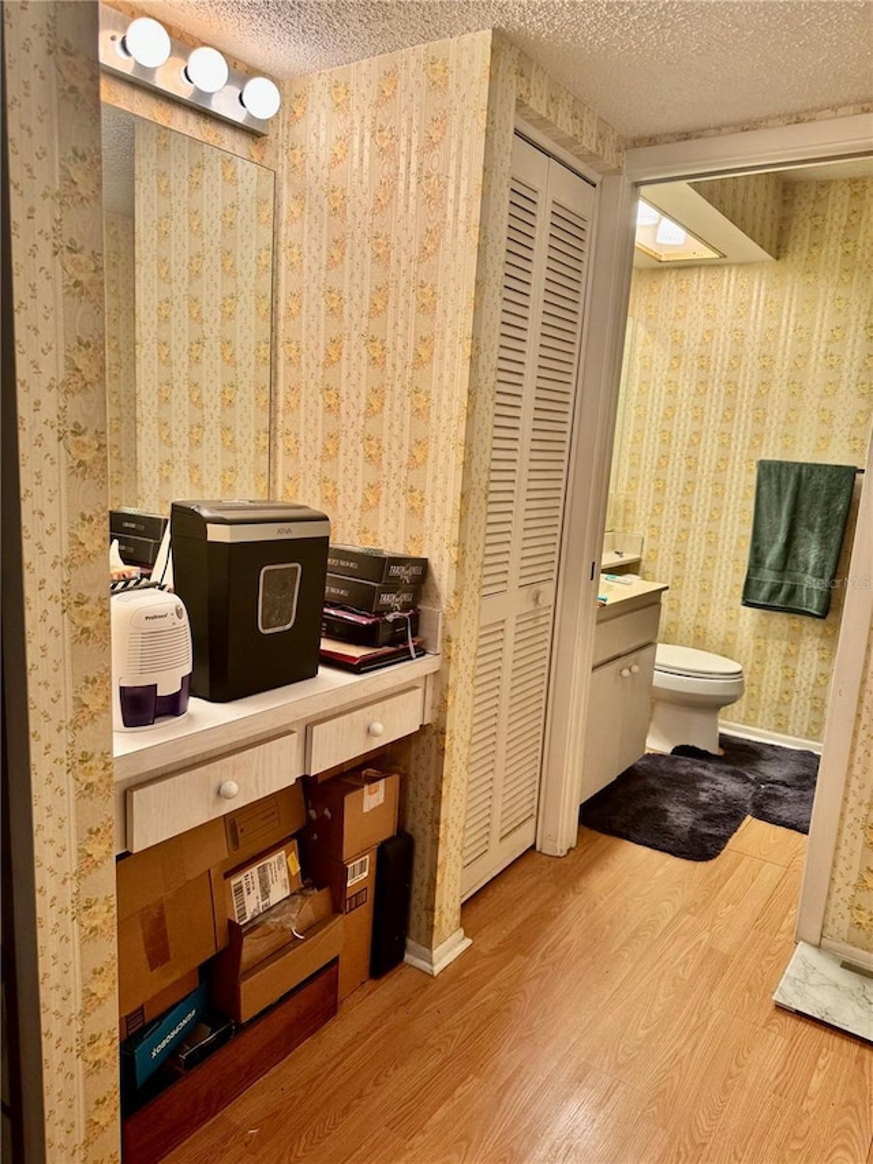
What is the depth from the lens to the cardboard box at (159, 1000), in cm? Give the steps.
Opposite edges: (119, 1031), (199, 975)
True size parallel to the image plane ≈ 18.9 cm
Size in the image = √((199 − 119)² + (1031 − 975)²) = 98 px
Focal length ≈ 830 px
Depth = focal length × true size / size in the image = 830 × 18.9 / 98 = 160.1 cm
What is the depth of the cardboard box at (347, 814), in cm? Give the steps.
Opposite edges: (306, 814), (398, 814)
True size parallel to the image plane ≈ 22.0 cm
Size in the image = 398 − 306 = 92 px
Depth = focal length × true size / size in the image = 830 × 22.0 / 92 = 198.5 cm
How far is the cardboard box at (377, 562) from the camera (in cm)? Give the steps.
Opposite edges: (327, 557), (428, 574)
True size parallel to the image plane ≈ 24.7 cm
Size in the image = √((428 − 327)² + (574 − 557)²) = 102 px
Depth = focal length × true size / size in the image = 830 × 24.7 / 102 = 201.0 cm
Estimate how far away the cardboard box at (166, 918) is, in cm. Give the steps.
Opposite edges: (223, 819), (121, 1016)
True size parallel to the image plane ≈ 42.2 cm
Size in the image = √((223 − 121)² + (1016 − 819)²) = 222 px
Depth = focal length × true size / size in the image = 830 × 42.2 / 222 = 157.8 cm
